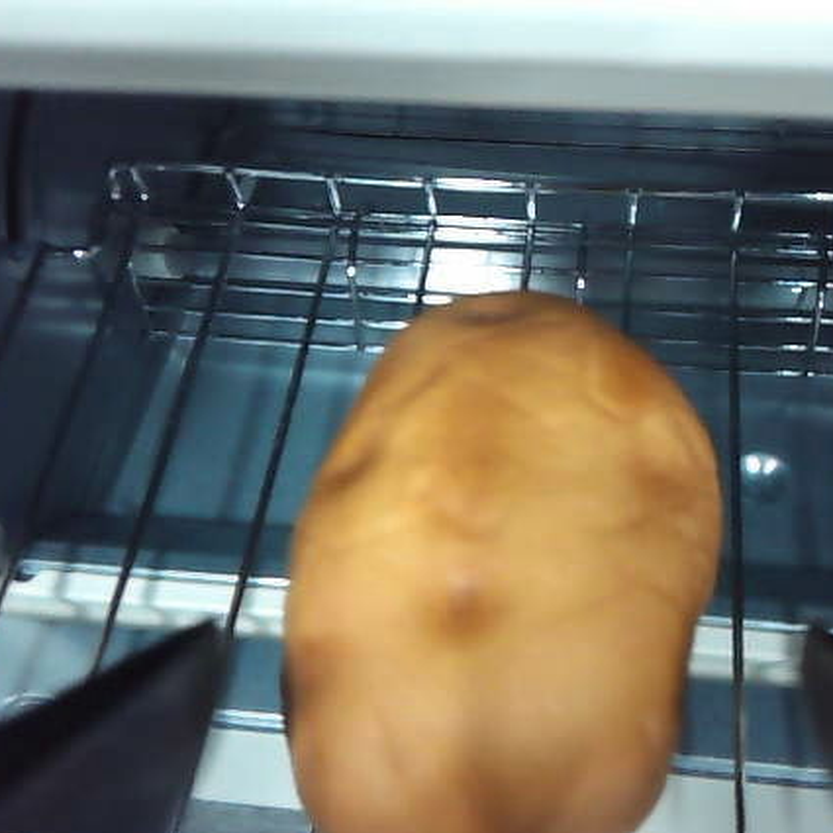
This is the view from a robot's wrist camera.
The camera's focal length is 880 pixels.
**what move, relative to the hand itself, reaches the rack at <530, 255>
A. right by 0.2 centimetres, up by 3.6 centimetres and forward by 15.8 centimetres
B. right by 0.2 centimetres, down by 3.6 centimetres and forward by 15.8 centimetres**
A

